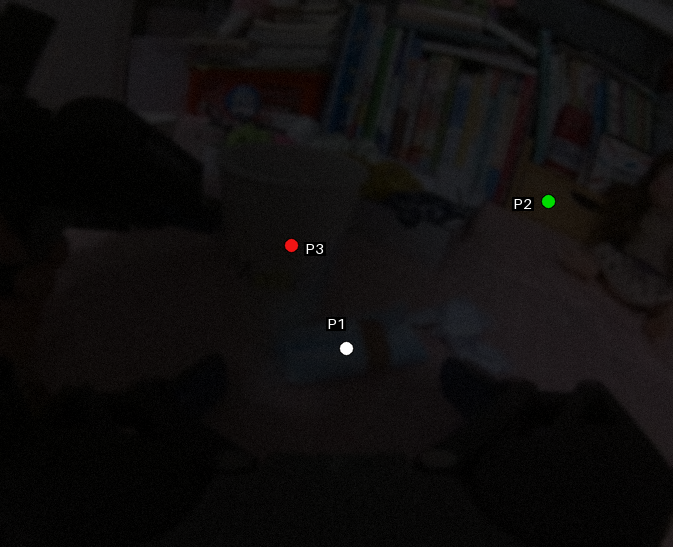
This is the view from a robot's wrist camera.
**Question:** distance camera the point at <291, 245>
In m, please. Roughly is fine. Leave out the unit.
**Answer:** 0.16

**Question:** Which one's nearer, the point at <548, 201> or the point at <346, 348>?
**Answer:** point at <346, 348>

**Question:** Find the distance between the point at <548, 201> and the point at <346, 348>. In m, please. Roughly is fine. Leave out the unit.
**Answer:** 0.48

